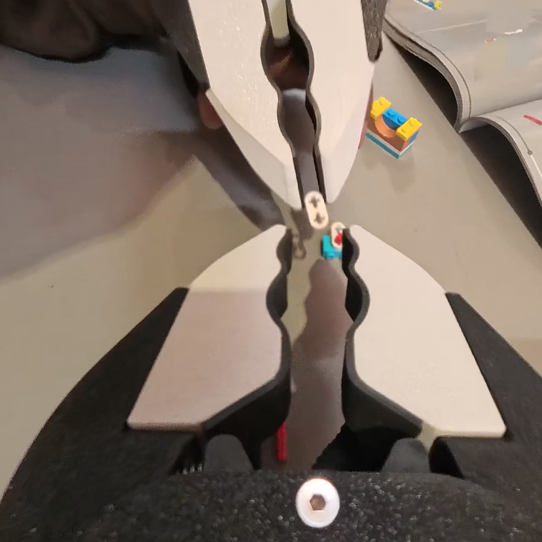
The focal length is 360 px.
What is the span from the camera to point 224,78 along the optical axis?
0.133 metres

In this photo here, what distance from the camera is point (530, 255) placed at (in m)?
0.191

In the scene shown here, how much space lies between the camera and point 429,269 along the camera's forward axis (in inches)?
7.49

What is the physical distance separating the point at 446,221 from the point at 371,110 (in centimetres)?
8.4

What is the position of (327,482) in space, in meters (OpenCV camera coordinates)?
(0.009, 0.031, 0.053)

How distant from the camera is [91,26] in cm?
24.0

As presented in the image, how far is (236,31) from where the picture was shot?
5.13 inches

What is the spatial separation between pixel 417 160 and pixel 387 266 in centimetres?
15.2

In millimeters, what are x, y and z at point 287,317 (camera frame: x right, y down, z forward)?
(10, 23, 184)

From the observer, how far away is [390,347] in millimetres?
78

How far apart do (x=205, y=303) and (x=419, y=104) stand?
23.0cm

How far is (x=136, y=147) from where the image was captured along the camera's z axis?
229 millimetres

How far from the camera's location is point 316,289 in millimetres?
189

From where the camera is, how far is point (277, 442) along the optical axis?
0.160m

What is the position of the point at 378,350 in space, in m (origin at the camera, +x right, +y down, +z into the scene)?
(0.024, 0.017, 0.077)
